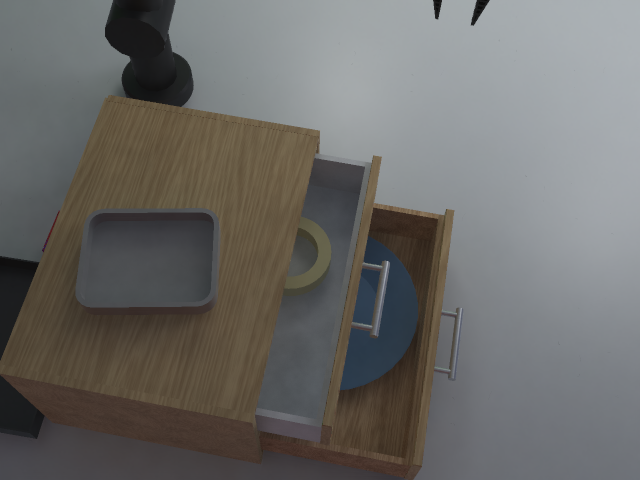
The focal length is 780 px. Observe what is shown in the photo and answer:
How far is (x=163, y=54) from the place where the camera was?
4.085 ft

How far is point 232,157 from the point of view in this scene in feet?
3.385

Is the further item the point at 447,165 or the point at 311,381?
the point at 447,165

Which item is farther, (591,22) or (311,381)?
(591,22)

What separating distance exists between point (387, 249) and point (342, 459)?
322mm

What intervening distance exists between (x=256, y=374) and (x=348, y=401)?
0.238 meters

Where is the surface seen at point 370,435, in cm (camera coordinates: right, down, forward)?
(6.9, 26.7, 107.1)

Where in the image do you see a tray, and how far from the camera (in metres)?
(149, 261), 0.955 metres

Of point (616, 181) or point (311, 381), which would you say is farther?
point (616, 181)

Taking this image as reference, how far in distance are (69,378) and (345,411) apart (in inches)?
15.13

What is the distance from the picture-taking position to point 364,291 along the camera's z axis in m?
1.166

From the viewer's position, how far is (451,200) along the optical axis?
1263mm

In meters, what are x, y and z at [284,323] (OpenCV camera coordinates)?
(-0.047, 0.110, 1.033)

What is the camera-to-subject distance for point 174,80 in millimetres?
1317

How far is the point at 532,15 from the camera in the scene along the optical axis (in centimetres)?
145.2

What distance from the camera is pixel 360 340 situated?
3.709ft

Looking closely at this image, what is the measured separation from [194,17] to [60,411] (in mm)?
764

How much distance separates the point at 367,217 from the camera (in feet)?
3.309
